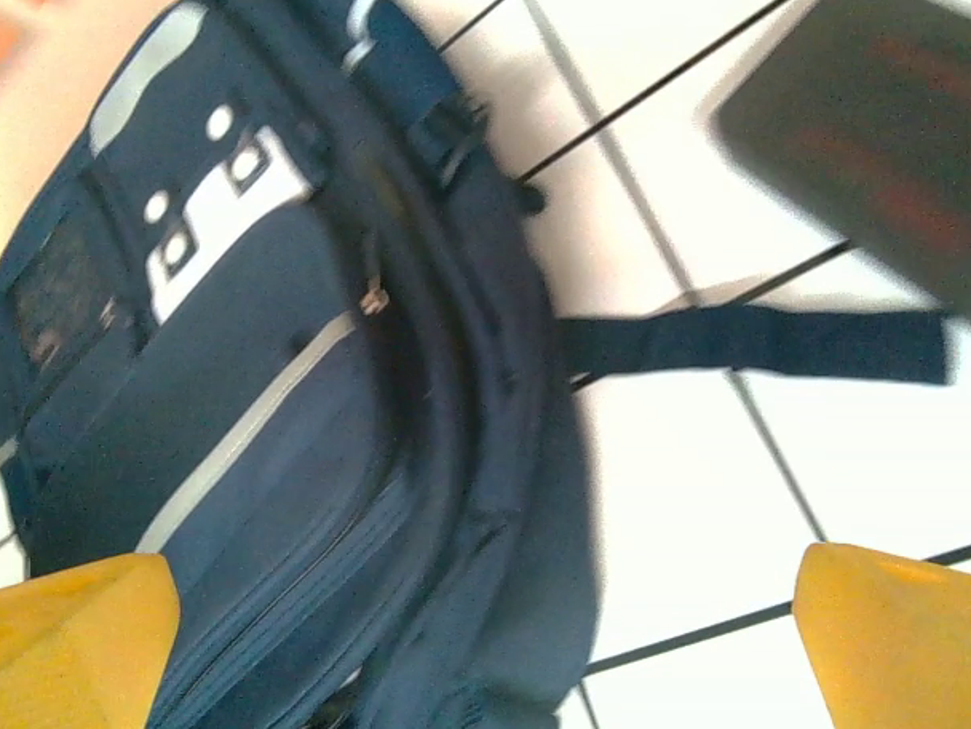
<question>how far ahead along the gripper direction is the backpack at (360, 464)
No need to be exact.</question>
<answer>97 millimetres</answer>
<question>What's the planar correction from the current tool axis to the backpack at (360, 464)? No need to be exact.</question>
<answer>left: 37 millimetres / down: 50 millimetres</answer>
